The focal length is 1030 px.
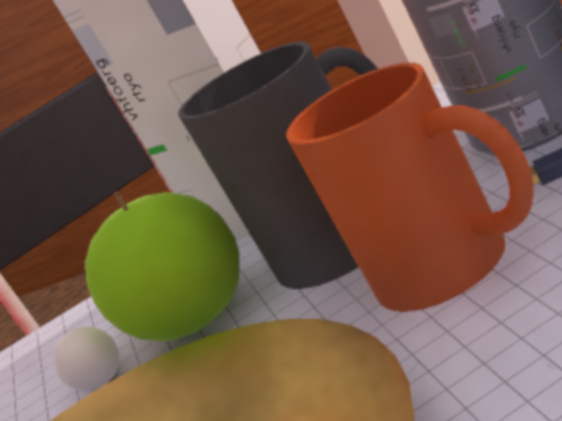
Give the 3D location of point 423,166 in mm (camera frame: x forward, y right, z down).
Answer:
(420, 58, -18)

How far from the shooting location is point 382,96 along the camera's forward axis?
468 mm

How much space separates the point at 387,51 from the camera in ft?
7.404

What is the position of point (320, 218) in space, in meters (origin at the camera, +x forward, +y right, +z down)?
(0.500, 0.019, 0.004)

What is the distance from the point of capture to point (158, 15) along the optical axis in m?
0.557

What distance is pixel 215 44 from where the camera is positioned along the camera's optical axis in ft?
1.829

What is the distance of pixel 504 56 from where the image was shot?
19.88 inches

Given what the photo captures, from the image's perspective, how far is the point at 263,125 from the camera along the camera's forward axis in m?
0.482

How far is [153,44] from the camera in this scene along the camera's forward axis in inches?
22.44

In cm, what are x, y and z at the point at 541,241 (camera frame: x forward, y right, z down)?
(44.3, 11.4, 1.3)

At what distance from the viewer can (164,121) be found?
598 mm

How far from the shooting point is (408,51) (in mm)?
2148
